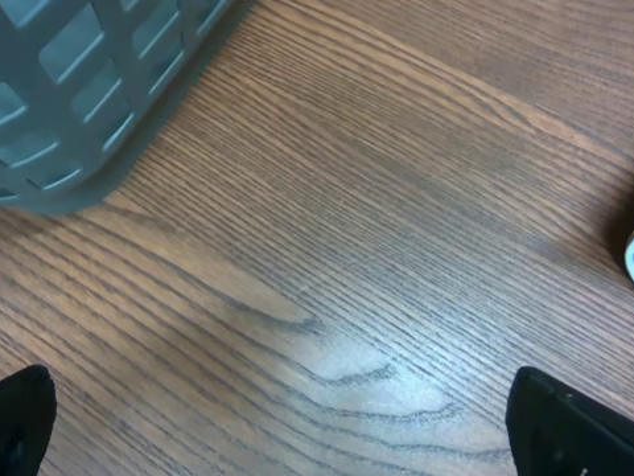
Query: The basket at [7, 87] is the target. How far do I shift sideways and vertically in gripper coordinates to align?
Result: left 7.3 centimeters / up 5.8 centimeters
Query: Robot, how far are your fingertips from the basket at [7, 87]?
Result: 10.7 centimeters
